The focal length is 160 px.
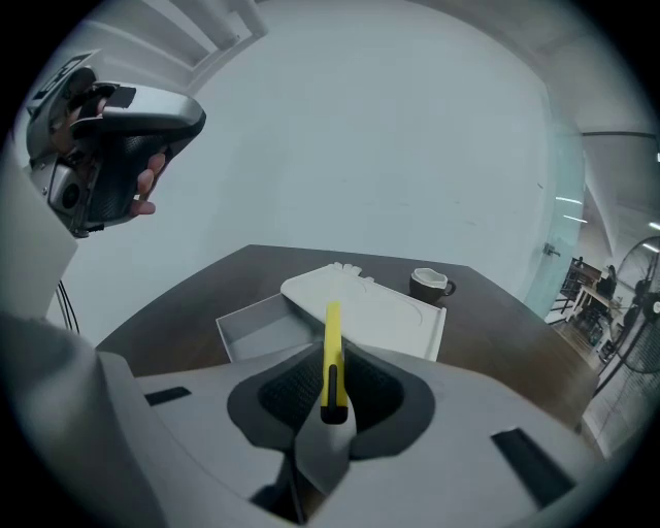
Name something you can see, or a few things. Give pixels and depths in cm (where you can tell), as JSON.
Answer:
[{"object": "white glove", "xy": [350, 270]}, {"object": "open grey box", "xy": [253, 332], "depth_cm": 24.8}, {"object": "small cup", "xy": [428, 282]}, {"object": "yellow utility knife", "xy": [333, 349]}]

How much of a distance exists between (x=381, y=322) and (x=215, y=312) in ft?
1.141

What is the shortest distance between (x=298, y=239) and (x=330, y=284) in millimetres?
545

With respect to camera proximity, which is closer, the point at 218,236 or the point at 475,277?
the point at 475,277

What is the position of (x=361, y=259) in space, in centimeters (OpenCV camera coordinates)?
(13.0, -2.7, 71.4)

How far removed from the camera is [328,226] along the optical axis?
29.75 inches

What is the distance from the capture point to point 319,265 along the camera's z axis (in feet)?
1.995

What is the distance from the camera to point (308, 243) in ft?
2.610

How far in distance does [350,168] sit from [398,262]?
0.497 metres

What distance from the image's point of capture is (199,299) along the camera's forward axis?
0.328 metres

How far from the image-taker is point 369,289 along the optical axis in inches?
11.50

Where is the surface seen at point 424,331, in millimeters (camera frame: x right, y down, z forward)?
(131, 96, 198)

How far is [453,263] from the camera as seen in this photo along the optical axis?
2.581ft

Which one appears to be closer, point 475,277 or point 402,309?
point 402,309

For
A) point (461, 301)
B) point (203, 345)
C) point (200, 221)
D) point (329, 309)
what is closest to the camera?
point (329, 309)

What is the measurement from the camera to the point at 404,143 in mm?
583

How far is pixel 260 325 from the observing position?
0.840ft

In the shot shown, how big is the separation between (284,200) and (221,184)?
0.386 m
